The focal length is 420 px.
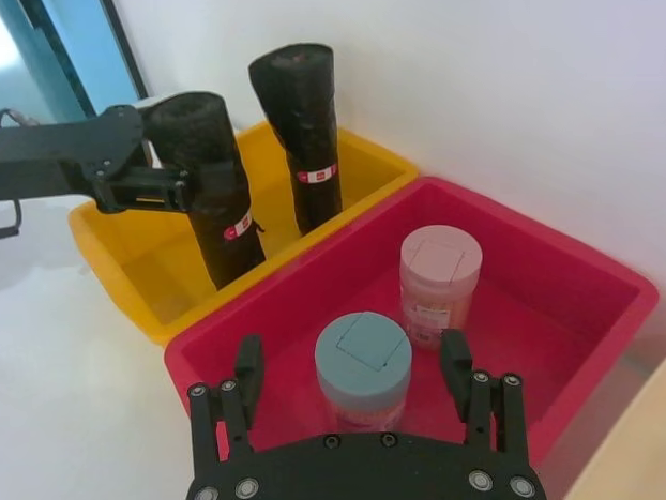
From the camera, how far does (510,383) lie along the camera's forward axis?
14.5 cm

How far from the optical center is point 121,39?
2.322 feet

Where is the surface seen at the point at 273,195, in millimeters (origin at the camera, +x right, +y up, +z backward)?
(-61, 56, -437)

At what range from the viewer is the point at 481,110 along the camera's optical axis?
283mm

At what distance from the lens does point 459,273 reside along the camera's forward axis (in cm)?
24.3

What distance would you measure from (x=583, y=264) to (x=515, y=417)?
6.54 inches

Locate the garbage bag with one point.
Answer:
(228,237)

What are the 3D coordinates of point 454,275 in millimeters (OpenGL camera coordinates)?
(70, -15, -242)

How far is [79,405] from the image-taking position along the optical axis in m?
0.29

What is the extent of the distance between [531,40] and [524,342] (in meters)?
0.19

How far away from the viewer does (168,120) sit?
0.24 metres

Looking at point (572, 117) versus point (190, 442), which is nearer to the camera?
point (572, 117)

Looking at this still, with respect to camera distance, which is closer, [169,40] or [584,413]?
[584,413]

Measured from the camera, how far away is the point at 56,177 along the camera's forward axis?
9.07 inches

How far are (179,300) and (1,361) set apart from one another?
0.460 ft

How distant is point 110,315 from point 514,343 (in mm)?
314

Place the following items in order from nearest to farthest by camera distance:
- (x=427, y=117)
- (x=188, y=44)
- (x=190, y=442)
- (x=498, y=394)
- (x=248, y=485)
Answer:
(x=248, y=485)
(x=498, y=394)
(x=190, y=442)
(x=427, y=117)
(x=188, y=44)

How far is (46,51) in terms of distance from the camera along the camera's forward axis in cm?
156.7
